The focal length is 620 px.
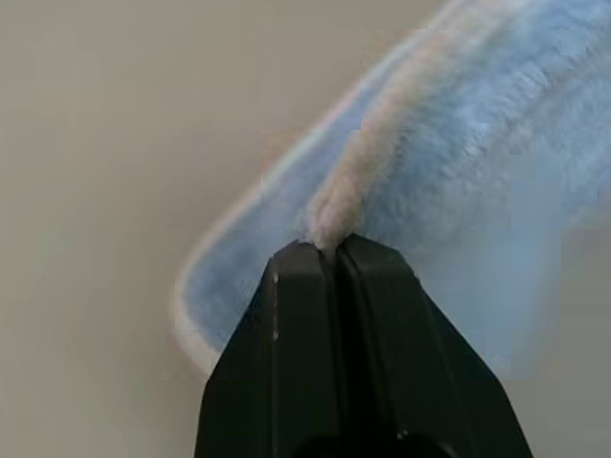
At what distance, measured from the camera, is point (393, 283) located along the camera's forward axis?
0.077 metres

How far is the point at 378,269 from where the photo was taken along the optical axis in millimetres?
79

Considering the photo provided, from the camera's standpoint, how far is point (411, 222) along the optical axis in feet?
0.336

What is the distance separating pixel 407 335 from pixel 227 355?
0.067 ft

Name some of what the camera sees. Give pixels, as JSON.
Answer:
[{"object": "towel", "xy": [574, 66]}]

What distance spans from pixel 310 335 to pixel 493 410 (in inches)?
0.80

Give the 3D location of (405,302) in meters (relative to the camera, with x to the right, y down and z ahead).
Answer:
(0.012, 0.009, 0.075)

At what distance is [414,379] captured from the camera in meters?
0.066

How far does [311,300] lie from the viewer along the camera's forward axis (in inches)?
2.92

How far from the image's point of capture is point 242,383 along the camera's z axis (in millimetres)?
66

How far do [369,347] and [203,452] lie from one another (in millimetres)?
21

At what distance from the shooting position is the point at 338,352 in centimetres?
6.9

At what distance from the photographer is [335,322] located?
0.072 meters

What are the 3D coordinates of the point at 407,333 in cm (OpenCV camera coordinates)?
(1.1, 1.2, 7.0)
